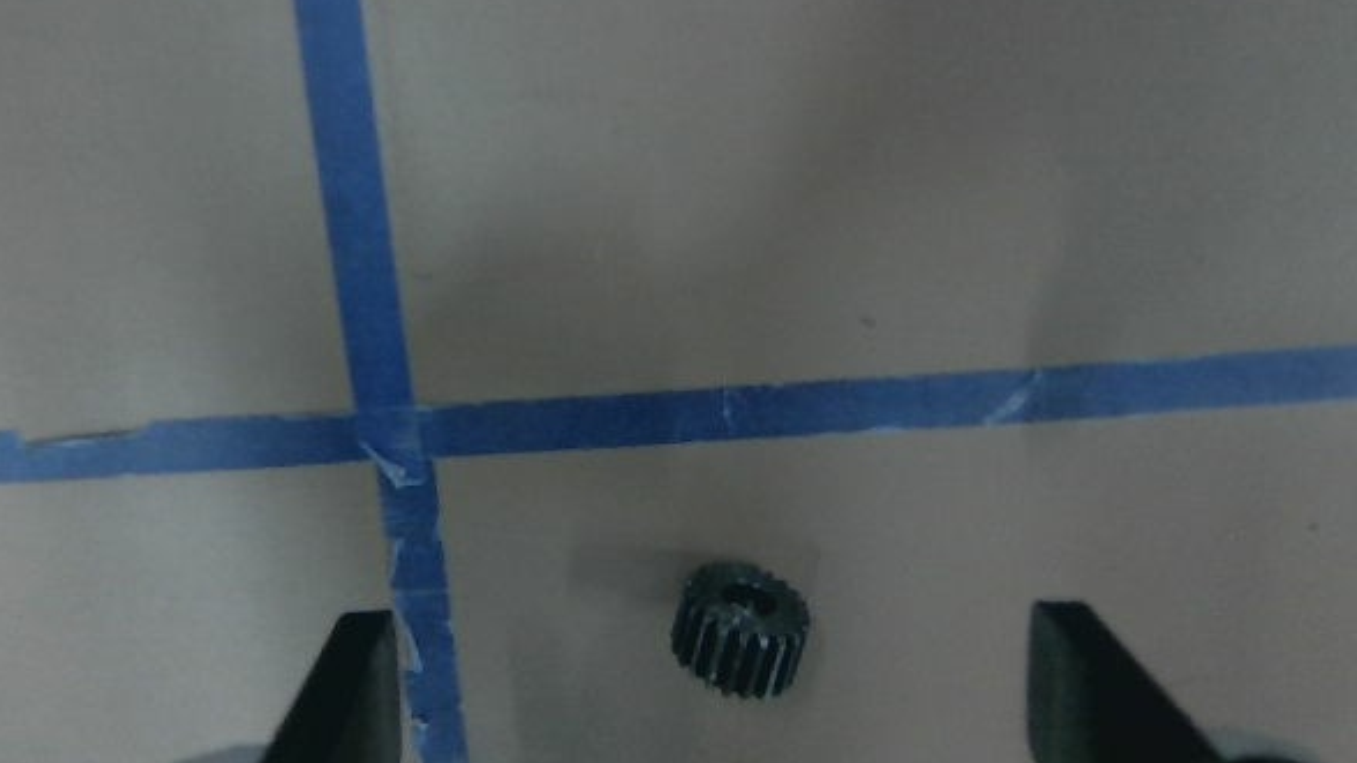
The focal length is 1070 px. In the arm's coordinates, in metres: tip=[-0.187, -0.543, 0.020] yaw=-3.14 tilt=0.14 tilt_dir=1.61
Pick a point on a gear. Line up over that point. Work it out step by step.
Gear: at (743, 620)
Where the gripper would land: (694, 537)
Offset right in the image ≈ 0.007 m
Offset up in the image ≈ -0.009 m
Image right, in the arm's axes = (cos(yaw), sin(yaw)) = (cos(-3.14), sin(-3.14)) = (-1.000, -0.002)
Image up, in the arm's axes = (-sin(yaw), cos(yaw)) = (0.002, -1.000)
Move = offset right × image right + offset up × image up = 0.007 × (-1.000, -0.002) + (-0.009) × (0.002, -1.000) = (-0.007, 0.009) m
New position = tip + move = (-0.187, -0.543) + (-0.007, 0.009) = (-0.194, -0.534) m
Length of the move = √((-0.007)² + 0.009²) = 0.011 m
Lined up to begin with (within 0.02 m)? 0.011 < 0.02, so yes
